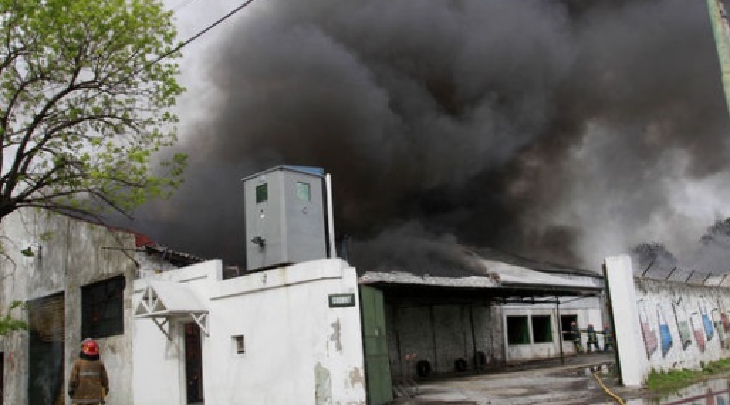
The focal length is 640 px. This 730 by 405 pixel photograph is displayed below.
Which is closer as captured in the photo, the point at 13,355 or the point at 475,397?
the point at 475,397

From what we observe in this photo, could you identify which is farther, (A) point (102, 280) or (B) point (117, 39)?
(A) point (102, 280)

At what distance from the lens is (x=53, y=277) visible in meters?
20.4

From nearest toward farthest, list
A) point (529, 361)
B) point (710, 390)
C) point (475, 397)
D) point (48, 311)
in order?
point (710, 390) < point (475, 397) < point (48, 311) < point (529, 361)

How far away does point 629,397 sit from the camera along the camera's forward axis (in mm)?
11180

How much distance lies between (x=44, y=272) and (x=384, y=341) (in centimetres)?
1314

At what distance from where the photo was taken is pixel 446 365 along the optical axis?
77.8 ft

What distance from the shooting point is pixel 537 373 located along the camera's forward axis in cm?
1871

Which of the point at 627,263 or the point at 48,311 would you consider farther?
the point at 48,311

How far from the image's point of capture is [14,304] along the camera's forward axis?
1941 centimetres

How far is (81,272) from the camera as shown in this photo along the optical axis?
19.0m

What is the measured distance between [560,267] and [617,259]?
2067 centimetres

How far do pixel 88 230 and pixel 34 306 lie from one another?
4.37 m

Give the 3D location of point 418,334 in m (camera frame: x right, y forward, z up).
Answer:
(1.95, 23.03, -4.82)

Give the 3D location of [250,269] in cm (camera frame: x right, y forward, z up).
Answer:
(-252, 1413, -148)

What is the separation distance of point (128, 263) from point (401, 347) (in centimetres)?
976

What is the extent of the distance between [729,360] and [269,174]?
14.3 meters

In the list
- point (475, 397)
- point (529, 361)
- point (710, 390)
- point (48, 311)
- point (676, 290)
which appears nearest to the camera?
point (710, 390)

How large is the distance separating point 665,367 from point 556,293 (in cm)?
945

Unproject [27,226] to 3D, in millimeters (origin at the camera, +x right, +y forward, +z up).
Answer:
(-11578, 22338, -837)

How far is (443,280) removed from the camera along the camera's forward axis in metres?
19.0

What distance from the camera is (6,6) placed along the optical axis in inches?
524

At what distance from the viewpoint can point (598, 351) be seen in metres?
31.0
